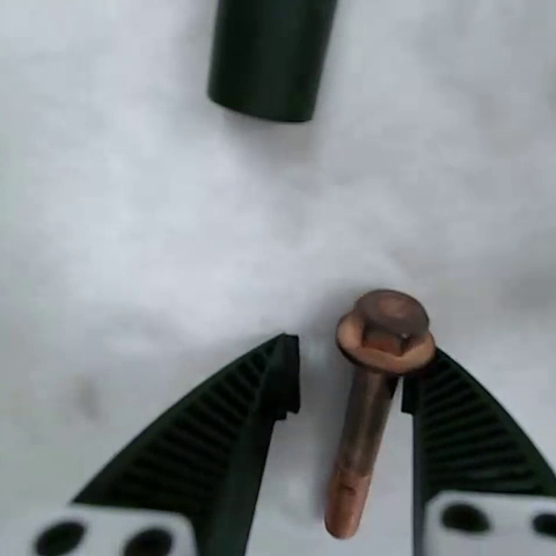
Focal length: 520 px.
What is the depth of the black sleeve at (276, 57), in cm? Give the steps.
True span ≈ 1.7 cm
Edges: (212, 51), (323, 63)
Span in the image = √((323 - 212)² + (63 - 51)²) = 112 px
Depth = focal length × true span / span in the image = 520 × 1.7 / 112 = 7.9 cm
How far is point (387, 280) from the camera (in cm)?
11.5
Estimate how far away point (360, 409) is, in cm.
11.6
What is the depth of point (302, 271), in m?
0.113
